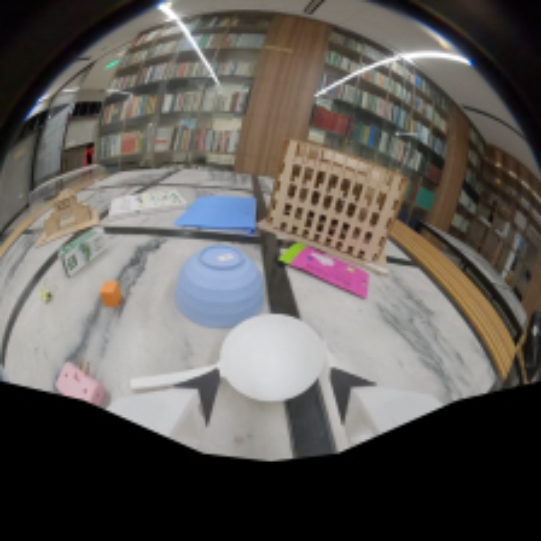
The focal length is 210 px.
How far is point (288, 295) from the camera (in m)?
0.37
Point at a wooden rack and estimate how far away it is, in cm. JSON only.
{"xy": [334, 201], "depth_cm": 49.9}
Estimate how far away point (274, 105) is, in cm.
168.0
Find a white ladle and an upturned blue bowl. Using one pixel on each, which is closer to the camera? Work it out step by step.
White ladle: pixel (269, 356), depth ≈ 22.7 cm
Upturned blue bowl: pixel (223, 286), depth ≈ 27.1 cm
Depths: 22.7 < 27.1
Answer: white ladle
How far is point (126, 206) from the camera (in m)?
0.57
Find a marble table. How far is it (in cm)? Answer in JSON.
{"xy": [399, 327], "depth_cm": 34.5}
